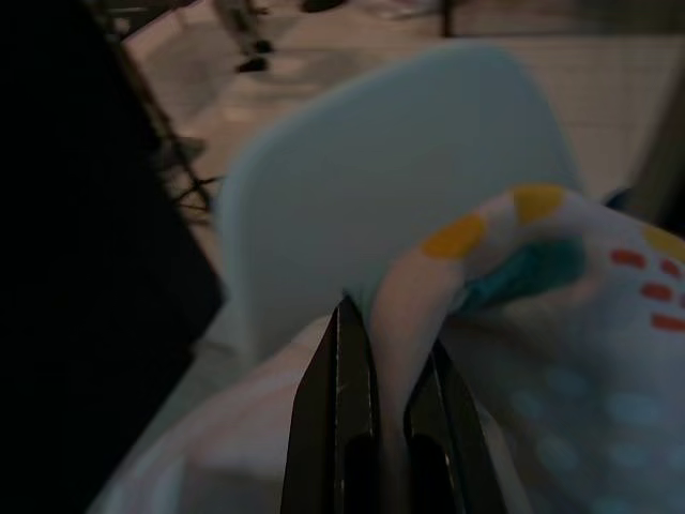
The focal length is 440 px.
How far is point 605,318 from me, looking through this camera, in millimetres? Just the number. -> 86
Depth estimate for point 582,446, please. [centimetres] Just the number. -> 9.4
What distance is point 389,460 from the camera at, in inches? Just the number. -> 2.8
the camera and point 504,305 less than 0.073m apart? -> No
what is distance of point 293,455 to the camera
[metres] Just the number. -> 0.068
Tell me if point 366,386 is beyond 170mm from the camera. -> No
